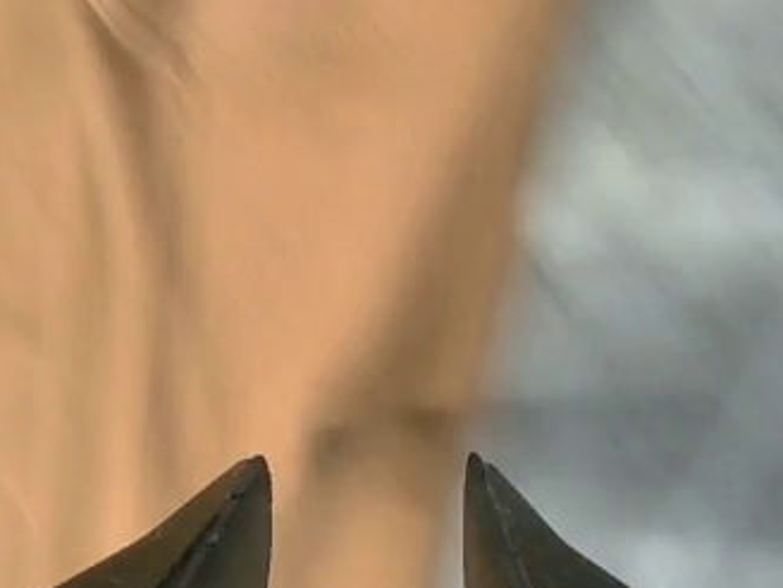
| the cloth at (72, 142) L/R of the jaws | Left |
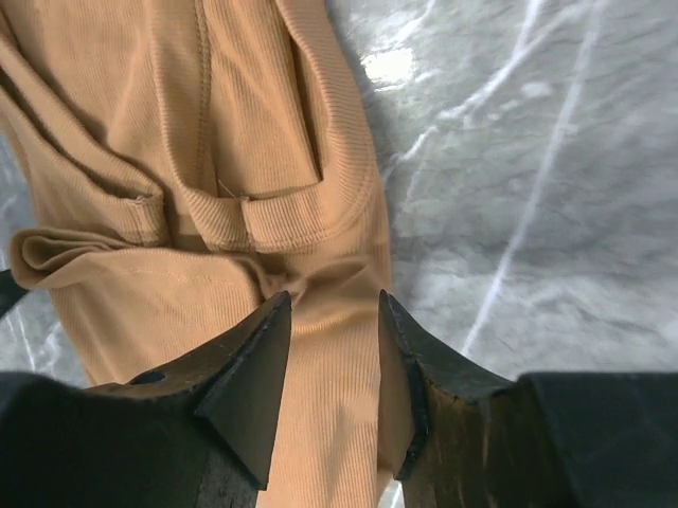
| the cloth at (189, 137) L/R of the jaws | Left |
